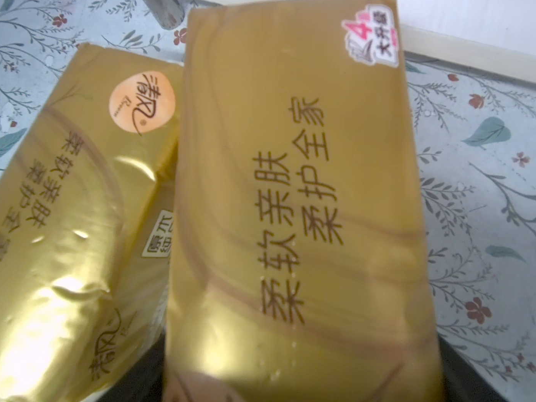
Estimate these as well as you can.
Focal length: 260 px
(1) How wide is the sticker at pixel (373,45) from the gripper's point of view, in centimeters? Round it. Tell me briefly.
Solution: Something like 2cm.
